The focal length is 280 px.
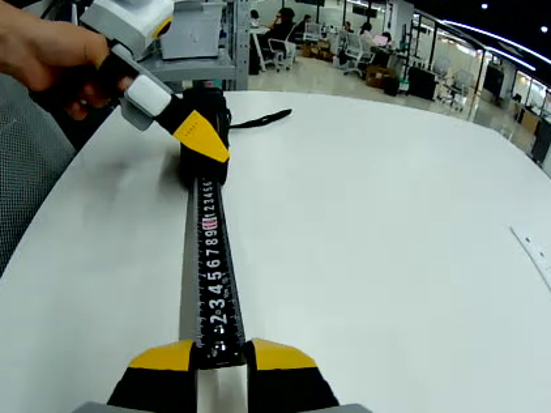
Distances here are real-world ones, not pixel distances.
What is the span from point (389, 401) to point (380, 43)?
5.747 meters

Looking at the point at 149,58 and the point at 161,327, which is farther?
the point at 149,58

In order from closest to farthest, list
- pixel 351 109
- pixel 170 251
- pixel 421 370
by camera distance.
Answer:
pixel 421 370 < pixel 170 251 < pixel 351 109

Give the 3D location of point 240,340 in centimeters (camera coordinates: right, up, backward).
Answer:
(-1.4, -6.2, -11.7)

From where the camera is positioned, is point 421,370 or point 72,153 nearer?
point 421,370

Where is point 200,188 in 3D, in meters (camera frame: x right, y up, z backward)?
(-0.063, 0.015, -0.227)

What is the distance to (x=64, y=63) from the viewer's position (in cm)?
15.8

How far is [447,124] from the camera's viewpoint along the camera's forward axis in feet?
2.001

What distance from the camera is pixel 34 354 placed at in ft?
0.343

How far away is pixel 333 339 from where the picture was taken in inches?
6.24

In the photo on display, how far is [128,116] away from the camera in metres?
0.207

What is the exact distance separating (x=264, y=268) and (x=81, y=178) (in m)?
0.231

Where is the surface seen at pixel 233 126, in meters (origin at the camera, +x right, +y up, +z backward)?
(-0.058, 0.114, -0.377)

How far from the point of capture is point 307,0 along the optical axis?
4.968m

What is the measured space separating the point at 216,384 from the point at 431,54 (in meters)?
6.586

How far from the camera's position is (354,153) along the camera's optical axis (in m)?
0.364

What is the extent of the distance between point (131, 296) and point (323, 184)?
0.706 ft

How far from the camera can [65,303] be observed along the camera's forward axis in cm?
14.1

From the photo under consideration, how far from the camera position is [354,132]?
1.403 ft

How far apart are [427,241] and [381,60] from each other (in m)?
5.252

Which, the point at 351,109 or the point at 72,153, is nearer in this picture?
the point at 72,153

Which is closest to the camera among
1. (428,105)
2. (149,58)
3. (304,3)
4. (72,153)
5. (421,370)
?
(421,370)

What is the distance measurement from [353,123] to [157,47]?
118.7 cm
